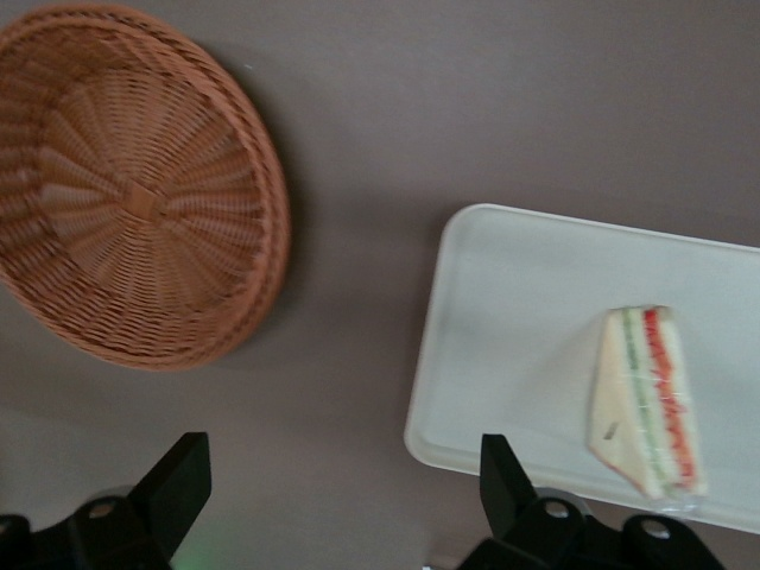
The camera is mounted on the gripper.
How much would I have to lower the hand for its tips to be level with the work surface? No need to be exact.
around 10 inches

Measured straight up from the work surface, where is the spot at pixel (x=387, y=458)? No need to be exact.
around 0 inches

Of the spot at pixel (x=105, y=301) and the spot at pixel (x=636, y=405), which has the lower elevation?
the spot at pixel (x=105, y=301)

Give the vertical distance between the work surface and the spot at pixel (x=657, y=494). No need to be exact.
around 4 inches

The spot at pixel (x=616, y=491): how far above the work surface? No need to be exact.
around 0 inches

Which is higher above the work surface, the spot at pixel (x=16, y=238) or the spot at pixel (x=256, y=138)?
the spot at pixel (x=256, y=138)

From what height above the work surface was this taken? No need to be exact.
around 15 inches

